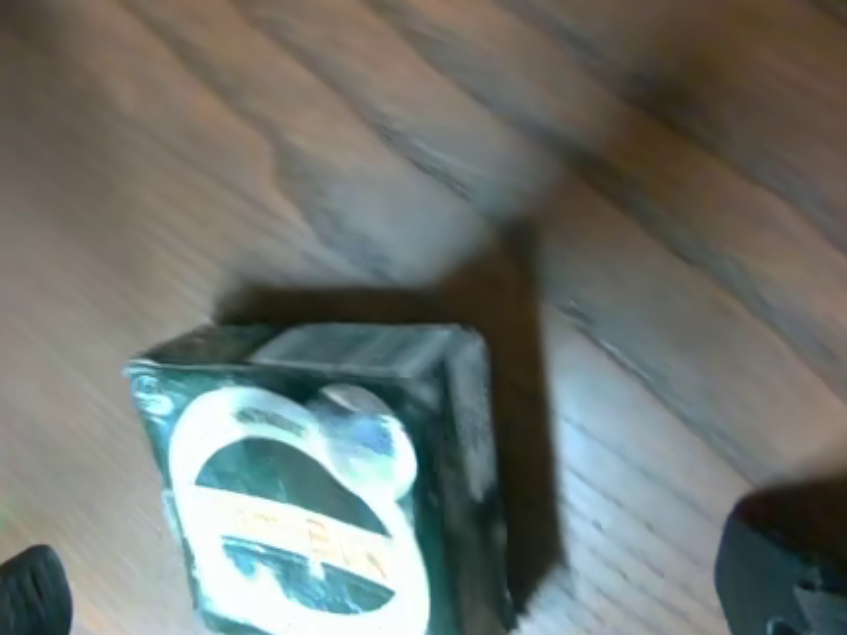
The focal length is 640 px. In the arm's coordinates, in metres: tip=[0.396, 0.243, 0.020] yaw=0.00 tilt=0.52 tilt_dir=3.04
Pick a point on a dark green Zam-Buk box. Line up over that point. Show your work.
Dark green Zam-Buk box: at (317, 421)
Where the gripper would land: (386, 571)
Error right in the picture ≈ -0.011 m
Error up in the picture ≈ 0.023 m
Picture right, in the arm's axes = (cos(yaw), sin(yaw)) = (cos(0.00), sin(0.00)) = (1.000, 0.000)
Picture up, in the arm's axes = (-sin(yaw), cos(yaw)) = (0.000, 1.000)
Move = error right · picture right + error up · picture up = -0.011 · (1.000, 0.000) + 0.023 · (0.000, 1.000) = (-0.011, 0.023) m
New position = tip + move = (0.396, 0.243) + (-0.011, 0.023) = (0.385, 0.266) m
Distance to move = √((-0.011)² + 0.023²) = 0.025 m
Lined up before the move (within 0.02 m)? 0.025 ≥ 0.02, so no
